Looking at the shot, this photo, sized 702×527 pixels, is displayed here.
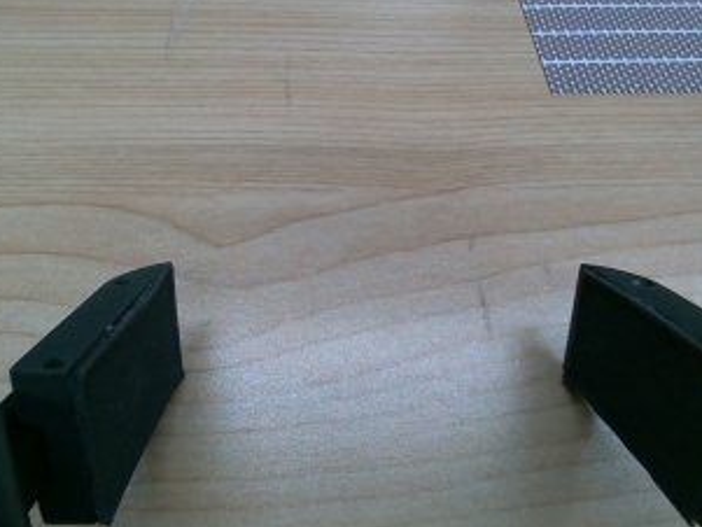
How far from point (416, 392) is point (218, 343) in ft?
0.14

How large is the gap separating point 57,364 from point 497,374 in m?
0.08

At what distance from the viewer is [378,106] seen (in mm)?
139

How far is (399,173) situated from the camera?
0.13m

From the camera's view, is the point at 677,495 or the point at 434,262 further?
the point at 434,262

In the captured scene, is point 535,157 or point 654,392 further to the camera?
point 535,157

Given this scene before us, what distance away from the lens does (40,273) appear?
0.11 m

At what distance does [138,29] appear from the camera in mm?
150

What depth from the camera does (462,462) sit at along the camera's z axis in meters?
0.10

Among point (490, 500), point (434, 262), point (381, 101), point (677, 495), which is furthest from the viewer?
point (381, 101)

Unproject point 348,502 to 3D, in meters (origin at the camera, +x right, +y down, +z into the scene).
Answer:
(-0.001, 0.044, 0.092)

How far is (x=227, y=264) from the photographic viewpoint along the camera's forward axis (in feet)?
0.37

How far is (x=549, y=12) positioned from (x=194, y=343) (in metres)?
0.14

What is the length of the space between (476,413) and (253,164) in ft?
0.26

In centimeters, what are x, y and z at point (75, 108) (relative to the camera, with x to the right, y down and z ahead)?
(-7.5, -4.3, 13.4)

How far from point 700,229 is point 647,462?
2.87 inches

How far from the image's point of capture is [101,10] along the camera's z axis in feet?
0.50

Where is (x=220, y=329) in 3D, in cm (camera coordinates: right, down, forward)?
(-2.8, 1.4, 10.6)

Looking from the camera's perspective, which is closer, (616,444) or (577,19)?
(616,444)

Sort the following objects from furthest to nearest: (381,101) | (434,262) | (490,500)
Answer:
(381,101)
(434,262)
(490,500)

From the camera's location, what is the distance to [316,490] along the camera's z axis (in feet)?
0.30

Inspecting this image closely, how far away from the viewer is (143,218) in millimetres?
119

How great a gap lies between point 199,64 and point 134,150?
0.114 ft
